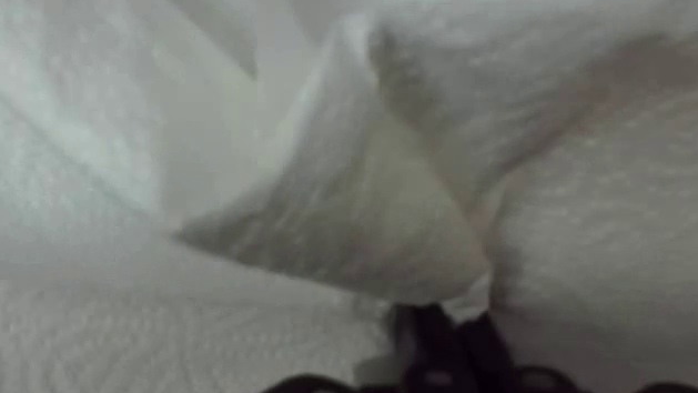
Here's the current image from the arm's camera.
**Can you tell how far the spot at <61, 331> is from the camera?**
About 166 millimeters.

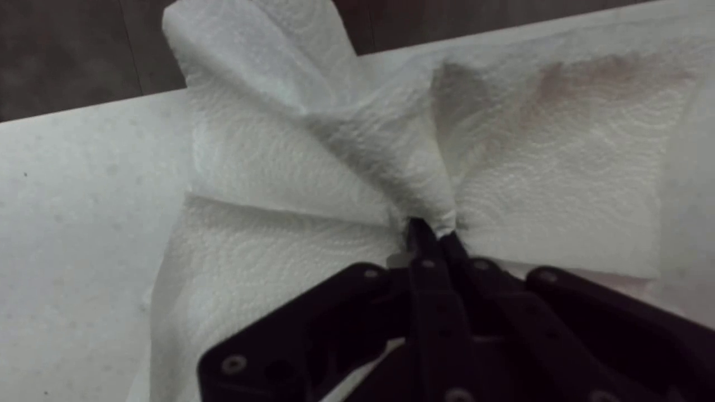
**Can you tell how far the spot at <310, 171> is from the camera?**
About 157 millimeters.

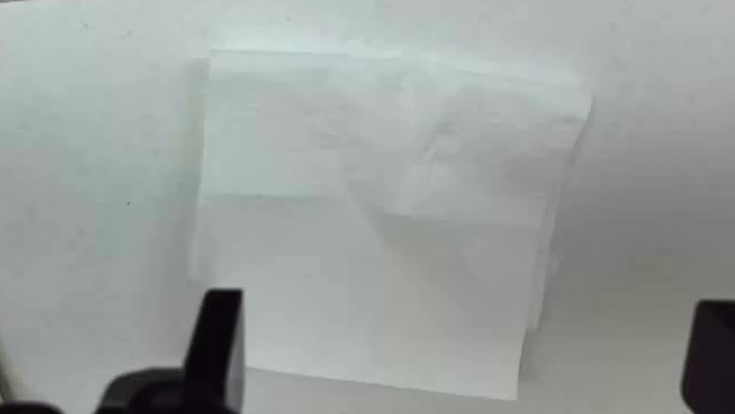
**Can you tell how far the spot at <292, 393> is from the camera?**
About 587 millimeters.

